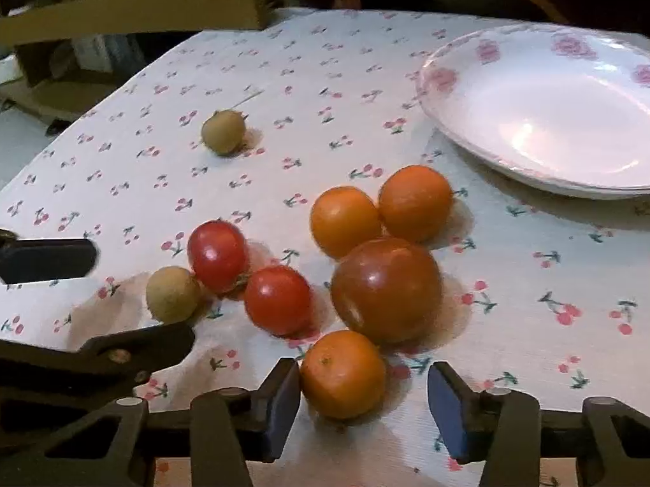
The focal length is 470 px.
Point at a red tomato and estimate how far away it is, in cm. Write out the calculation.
Position in the image: (279, 302)
Edge pixels: (278, 265), (278, 335)
Apparent size = 335 - 265 = 70 px
Actual size ≈ 2.7 cm
Depth = focal length * actual size / apparent size = 470 * 2.7 / 70 = 18.1 cm
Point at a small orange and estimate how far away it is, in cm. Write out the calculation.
Position in the image: (343, 370)
Edge pixels: (313, 345), (374, 406)
Apparent size = sqrt((374 - 313)^2 + (406 - 345)^2) = 86 px
Actual size ≈ 2.9 cm
Depth = focal length * actual size / apparent size = 470 * 2.9 / 86 = 15.8 cm
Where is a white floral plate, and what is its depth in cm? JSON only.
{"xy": [577, 112], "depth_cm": 26.1}
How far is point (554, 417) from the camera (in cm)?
8.9
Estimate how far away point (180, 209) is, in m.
0.248
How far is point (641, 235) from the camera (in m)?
0.200
